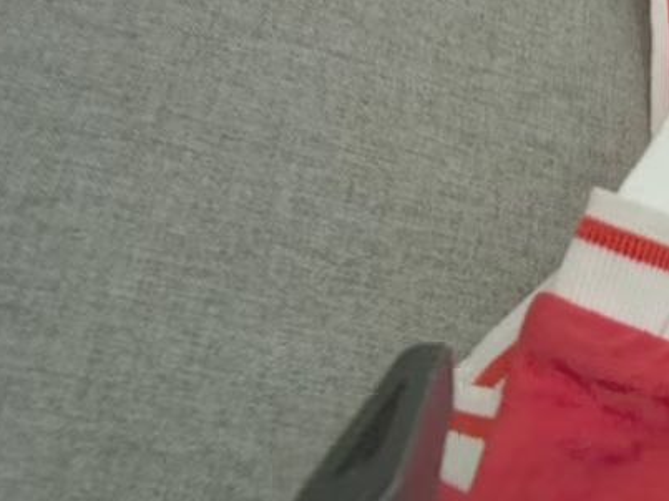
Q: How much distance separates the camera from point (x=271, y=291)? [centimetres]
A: 14.3
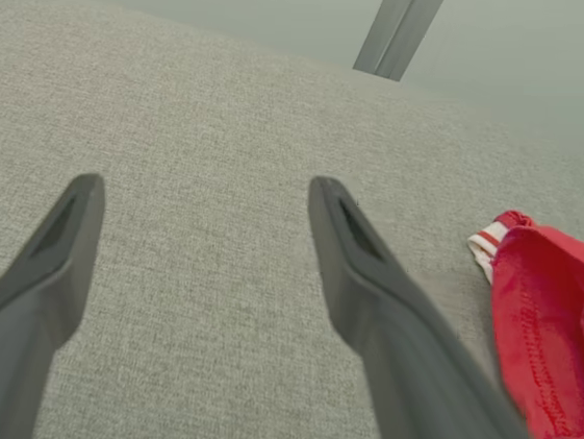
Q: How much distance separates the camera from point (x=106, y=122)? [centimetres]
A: 26.6
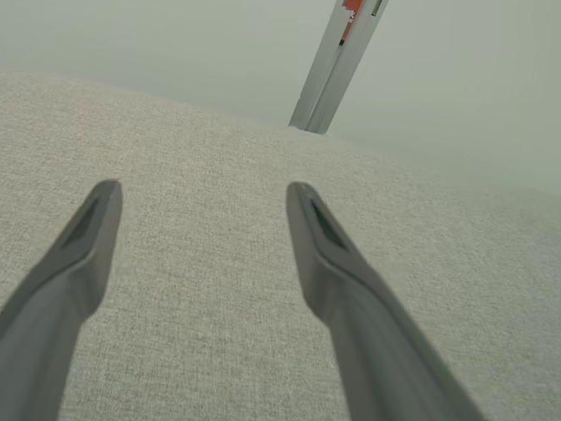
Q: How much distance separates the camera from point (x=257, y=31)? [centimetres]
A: 66.8
